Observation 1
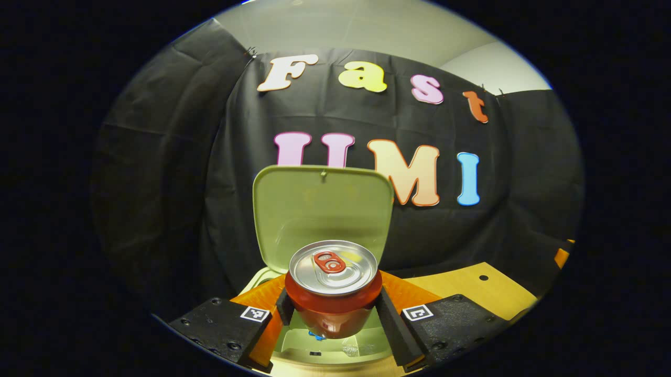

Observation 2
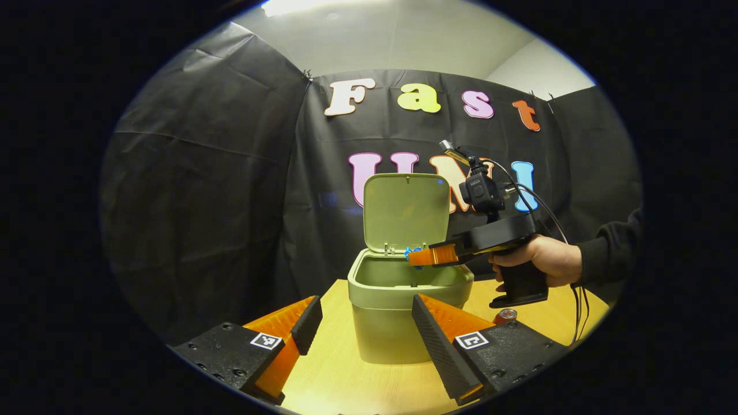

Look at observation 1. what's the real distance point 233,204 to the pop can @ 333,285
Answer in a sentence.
A string stretched from point 233,204 to the pop can @ 333,285 would measure 26.9 in.

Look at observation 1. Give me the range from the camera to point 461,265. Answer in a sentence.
The distance between the lens and point 461,265 is 25.2 in.

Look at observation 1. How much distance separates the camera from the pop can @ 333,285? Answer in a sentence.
From the lens, the pop can @ 333,285 is about 3.2 in away.

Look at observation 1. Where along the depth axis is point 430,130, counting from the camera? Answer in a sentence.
Relative to the camera, point 430,130 sits at a depth of 23.8 in.

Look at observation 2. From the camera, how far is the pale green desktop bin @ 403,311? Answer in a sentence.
Along the camera's viewing axis, the pale green desktop bin @ 403,311 is 8.5 in out.

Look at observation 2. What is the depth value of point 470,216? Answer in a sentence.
Point 470,216 sits 28.2 in from the camera.

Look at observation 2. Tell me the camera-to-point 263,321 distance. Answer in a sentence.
The z-distance from the camera to point 263,321 is 3.1 in.

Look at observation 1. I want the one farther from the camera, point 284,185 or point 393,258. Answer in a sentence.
Between point 284,185 and point 393,258, the object deeper in the scene is point 393,258.

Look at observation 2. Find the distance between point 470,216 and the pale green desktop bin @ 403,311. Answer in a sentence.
Measured in 3D, the distance from point 470,216 to the pale green desktop bin @ 403,311 is 25.8 in.

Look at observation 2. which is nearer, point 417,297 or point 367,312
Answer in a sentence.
Of point 417,297 and point 367,312, the shallower in depth is point 417,297.

